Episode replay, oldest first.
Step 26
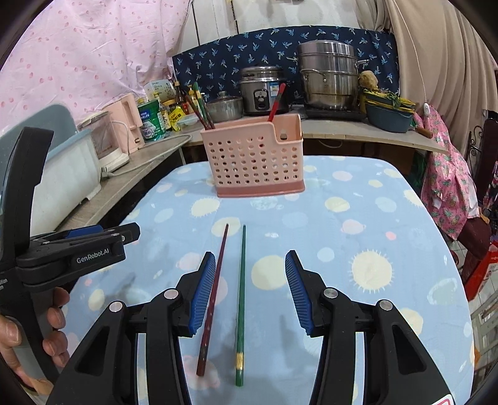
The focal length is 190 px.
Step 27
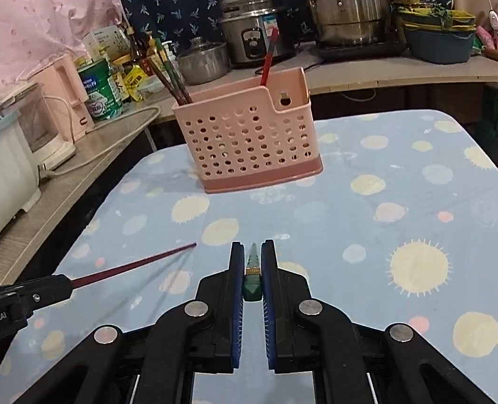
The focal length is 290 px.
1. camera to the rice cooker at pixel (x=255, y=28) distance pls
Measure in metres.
0.829 metres
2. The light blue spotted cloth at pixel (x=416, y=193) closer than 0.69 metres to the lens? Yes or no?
Yes
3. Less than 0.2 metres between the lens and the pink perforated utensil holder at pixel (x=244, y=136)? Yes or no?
No
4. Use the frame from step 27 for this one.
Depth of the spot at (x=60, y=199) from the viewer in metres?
0.448 metres
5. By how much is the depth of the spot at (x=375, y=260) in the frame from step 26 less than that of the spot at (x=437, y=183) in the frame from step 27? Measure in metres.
0.105 metres
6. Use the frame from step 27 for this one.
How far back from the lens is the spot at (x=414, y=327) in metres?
0.205 metres
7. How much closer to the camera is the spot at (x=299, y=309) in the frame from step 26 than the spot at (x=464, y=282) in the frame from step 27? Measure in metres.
0.134 metres
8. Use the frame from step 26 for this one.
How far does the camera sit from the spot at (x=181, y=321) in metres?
0.064 metres
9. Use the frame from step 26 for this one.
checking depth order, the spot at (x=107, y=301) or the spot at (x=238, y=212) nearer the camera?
The spot at (x=107, y=301)
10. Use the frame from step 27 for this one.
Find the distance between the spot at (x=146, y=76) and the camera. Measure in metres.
1.029 metres
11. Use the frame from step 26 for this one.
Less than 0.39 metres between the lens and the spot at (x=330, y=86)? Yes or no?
No
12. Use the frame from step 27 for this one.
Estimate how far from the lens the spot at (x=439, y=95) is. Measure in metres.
0.664 metres
